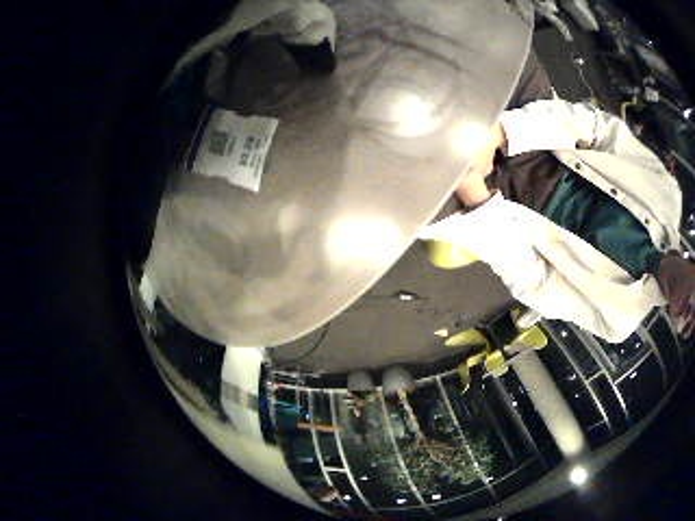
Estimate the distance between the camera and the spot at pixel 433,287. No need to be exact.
That's 54 in.
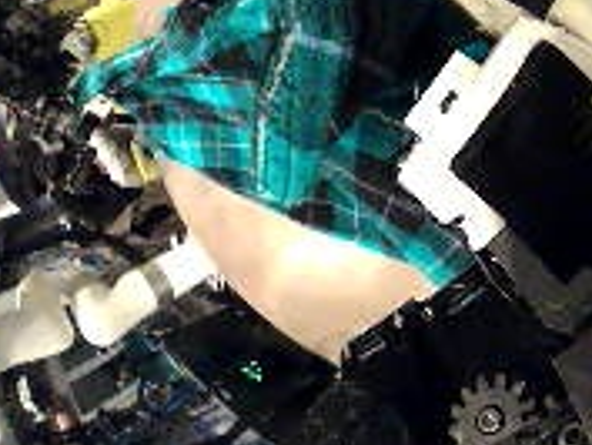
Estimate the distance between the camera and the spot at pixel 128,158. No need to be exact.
That's 53 in.
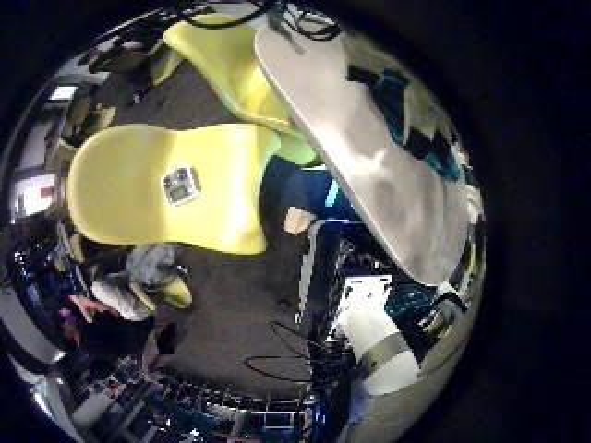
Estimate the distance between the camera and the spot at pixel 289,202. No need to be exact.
That's 34 in.
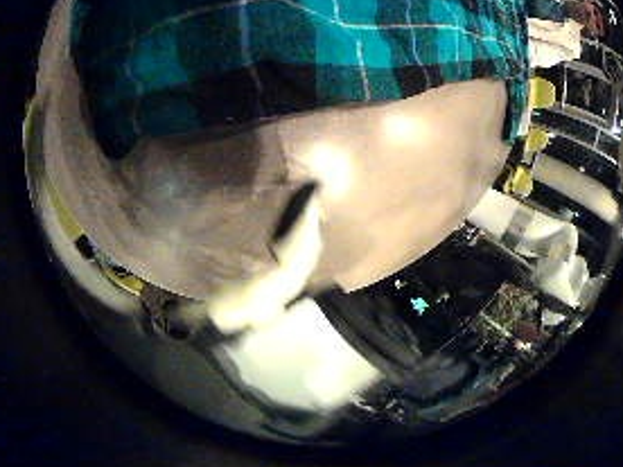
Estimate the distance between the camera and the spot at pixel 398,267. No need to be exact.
That's 8 in.
